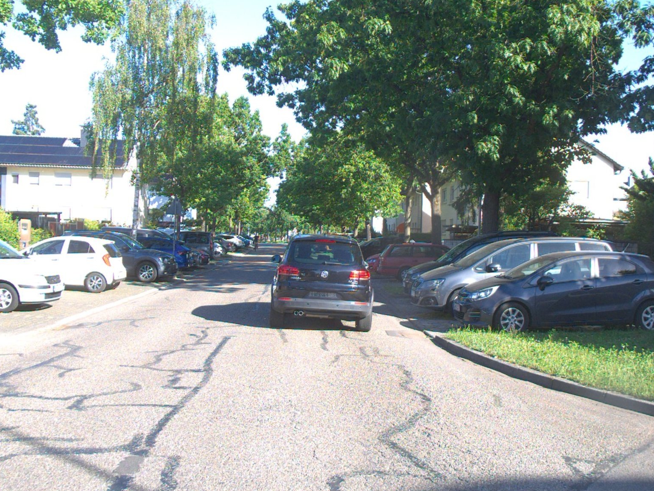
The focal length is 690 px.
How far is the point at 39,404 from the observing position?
641 cm

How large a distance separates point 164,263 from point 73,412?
18.5m

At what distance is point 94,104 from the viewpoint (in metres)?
25.4

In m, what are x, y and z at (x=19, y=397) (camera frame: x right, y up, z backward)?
(-2.99, -1.41, -6.72)

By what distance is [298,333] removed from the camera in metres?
11.9

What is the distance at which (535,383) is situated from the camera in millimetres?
8238

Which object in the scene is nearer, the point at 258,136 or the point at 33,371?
the point at 33,371

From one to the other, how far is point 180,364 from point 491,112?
1520cm

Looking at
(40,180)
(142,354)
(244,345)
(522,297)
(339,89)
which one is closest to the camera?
(142,354)

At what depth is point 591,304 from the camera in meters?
11.9

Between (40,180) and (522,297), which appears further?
(40,180)

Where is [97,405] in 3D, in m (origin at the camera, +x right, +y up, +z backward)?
(-2.15, -1.42, -6.44)

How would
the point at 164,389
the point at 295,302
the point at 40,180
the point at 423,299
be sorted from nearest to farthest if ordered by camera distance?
the point at 164,389 < the point at 295,302 < the point at 423,299 < the point at 40,180

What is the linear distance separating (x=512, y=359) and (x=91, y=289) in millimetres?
13441

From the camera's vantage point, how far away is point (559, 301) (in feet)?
40.5

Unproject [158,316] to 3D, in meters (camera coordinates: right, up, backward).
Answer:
(-3.53, -1.41, -14.44)

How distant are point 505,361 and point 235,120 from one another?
163 ft

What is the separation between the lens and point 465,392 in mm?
7331

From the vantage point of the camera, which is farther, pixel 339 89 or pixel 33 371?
pixel 339 89

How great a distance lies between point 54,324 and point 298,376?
7.08 meters

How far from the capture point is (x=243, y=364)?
343 inches

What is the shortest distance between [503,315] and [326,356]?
13.5 ft

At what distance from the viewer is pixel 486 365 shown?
9417mm
